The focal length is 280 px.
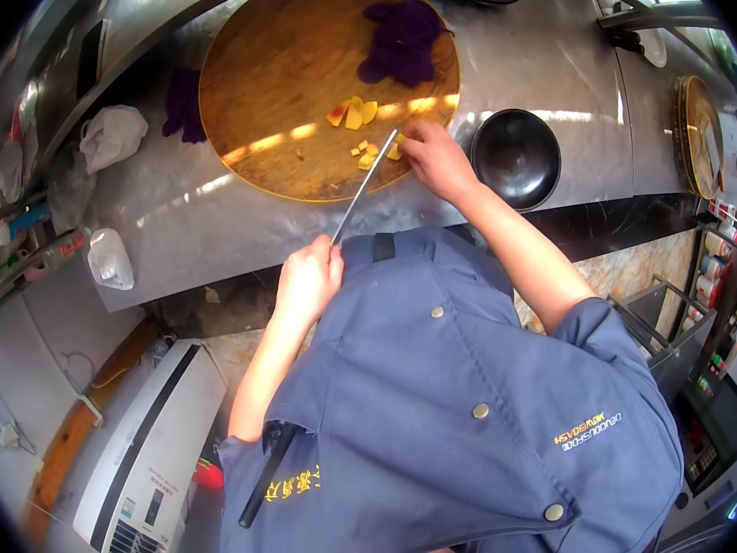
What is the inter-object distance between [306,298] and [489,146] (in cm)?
45.6

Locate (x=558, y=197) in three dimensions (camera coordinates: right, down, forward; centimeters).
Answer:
(46.2, -19.6, 55.8)

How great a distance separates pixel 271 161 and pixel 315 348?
338 mm

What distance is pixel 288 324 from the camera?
1.171 ft

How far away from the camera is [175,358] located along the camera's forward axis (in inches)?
61.68

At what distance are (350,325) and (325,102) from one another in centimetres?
37.1

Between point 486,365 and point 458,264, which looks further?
point 458,264

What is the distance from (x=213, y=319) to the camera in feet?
5.559

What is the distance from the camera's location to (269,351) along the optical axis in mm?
356

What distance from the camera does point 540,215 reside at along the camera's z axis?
4.466ft

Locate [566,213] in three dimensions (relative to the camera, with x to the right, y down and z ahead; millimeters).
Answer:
(1189, -385, 1365)

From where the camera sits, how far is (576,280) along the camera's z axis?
300 millimetres

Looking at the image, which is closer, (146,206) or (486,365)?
(486,365)

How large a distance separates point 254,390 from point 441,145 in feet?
1.425

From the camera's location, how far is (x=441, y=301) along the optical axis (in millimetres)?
267

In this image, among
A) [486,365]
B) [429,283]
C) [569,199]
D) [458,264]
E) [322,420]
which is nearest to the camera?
[486,365]

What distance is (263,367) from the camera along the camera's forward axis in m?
0.353

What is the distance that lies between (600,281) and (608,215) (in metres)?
0.493

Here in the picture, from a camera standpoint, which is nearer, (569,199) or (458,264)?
(458,264)

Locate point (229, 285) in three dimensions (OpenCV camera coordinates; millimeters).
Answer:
(-852, 54, 1581)

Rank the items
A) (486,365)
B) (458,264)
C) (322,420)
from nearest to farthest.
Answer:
(486,365), (322,420), (458,264)

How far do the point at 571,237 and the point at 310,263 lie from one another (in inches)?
68.42

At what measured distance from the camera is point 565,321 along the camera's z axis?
0.271 metres
